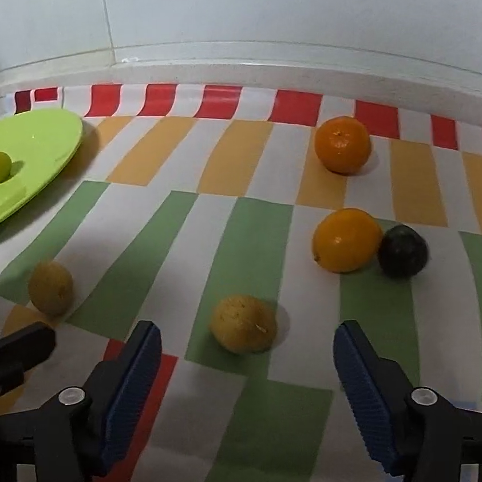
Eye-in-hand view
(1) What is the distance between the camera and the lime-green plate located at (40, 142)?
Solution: That's 292 millimetres.
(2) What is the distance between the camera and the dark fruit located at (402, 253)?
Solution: That's 167 millimetres.
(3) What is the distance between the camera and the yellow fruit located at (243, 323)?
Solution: That's 139 millimetres.
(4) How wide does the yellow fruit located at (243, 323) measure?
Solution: 28 millimetres wide.
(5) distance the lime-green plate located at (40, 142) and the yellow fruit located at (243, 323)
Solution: ~280 millimetres
